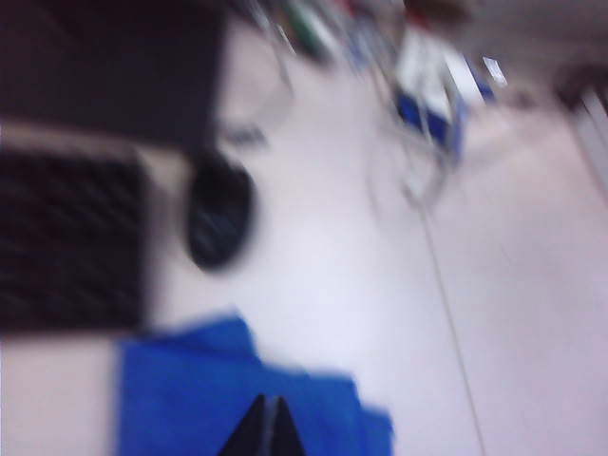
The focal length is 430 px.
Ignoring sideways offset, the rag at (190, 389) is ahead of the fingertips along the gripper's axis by 0.134 m.
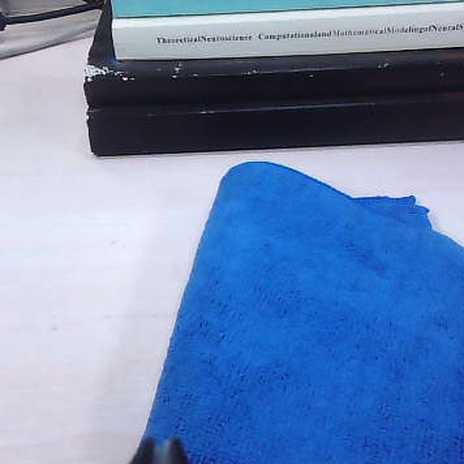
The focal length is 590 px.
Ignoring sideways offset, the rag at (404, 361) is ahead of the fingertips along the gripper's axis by 0.099 m.
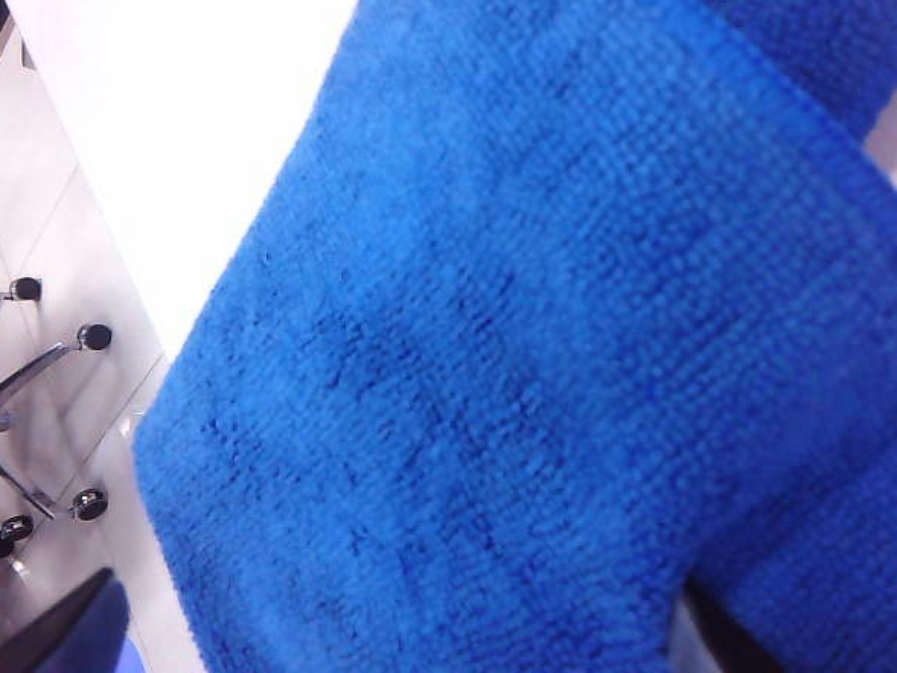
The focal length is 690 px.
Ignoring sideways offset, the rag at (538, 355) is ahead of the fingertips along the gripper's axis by 0.024 m.
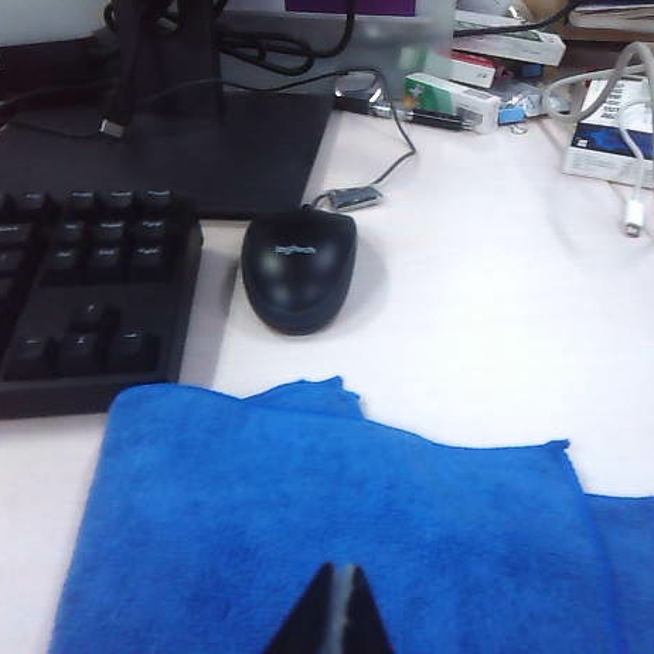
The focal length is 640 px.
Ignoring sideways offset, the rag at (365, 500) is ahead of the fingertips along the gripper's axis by 0.096 m.
